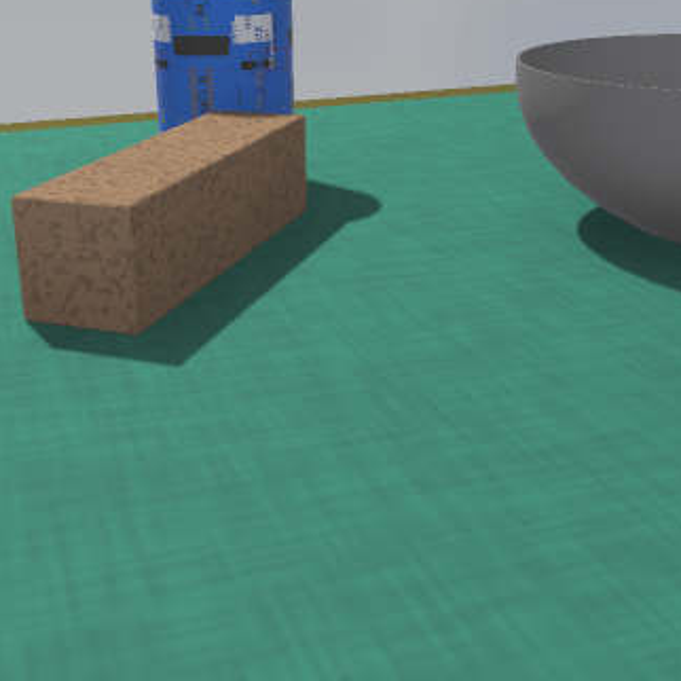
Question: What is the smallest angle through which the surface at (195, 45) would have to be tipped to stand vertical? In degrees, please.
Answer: 0

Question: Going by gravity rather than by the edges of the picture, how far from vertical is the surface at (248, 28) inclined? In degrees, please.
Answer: 0

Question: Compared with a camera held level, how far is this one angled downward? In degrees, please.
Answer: 22

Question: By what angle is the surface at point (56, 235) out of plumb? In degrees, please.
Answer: 0

